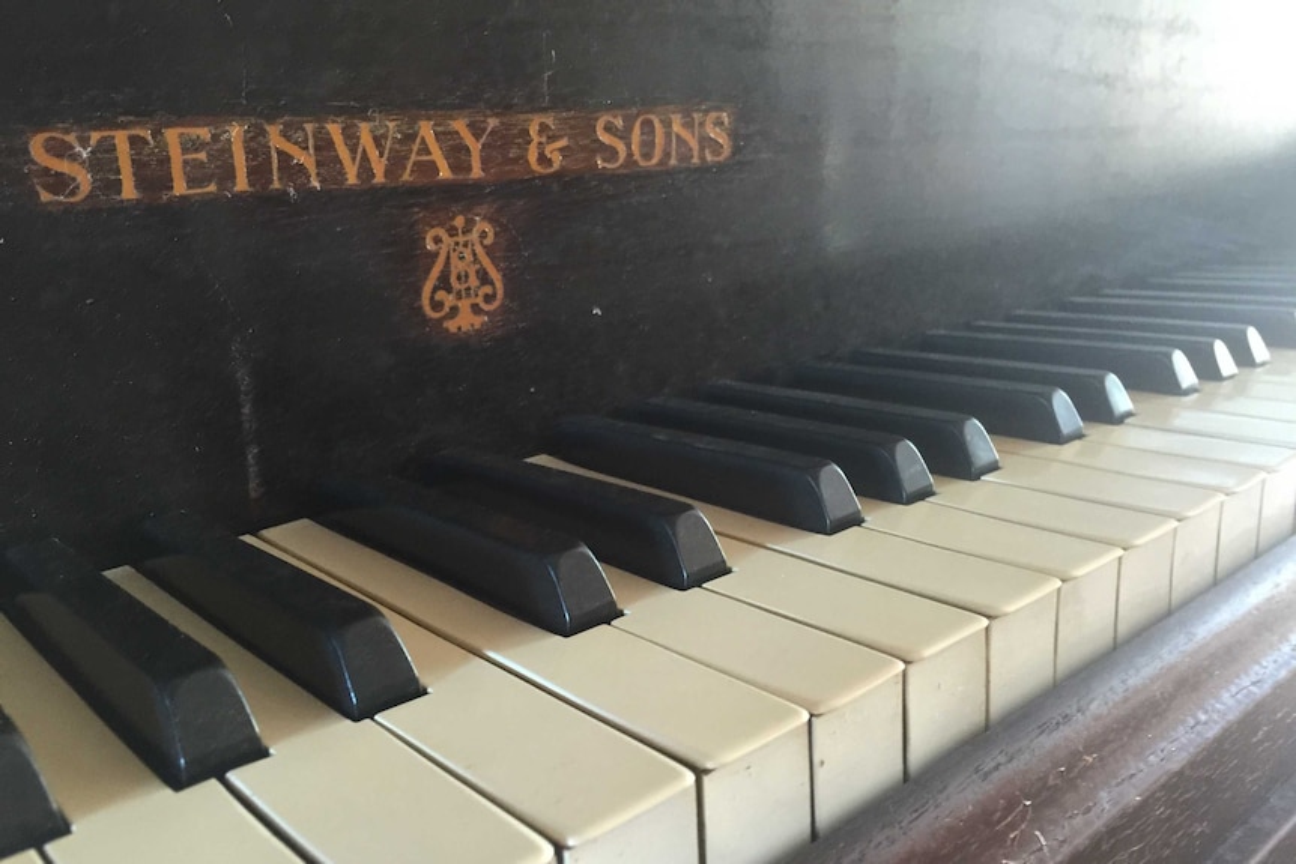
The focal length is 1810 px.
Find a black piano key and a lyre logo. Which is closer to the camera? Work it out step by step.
Black piano key: pixel (591, 516), depth: about 41.6 cm
Lyre logo: pixel (462, 275), depth: about 46.6 cm
Compare the depths: 41.6 < 46.6
Closer to the camera: black piano key
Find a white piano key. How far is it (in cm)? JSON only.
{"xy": [929, 577], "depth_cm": 39.1}
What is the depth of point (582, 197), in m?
0.49
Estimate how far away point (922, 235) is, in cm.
59.7
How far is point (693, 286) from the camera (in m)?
0.53
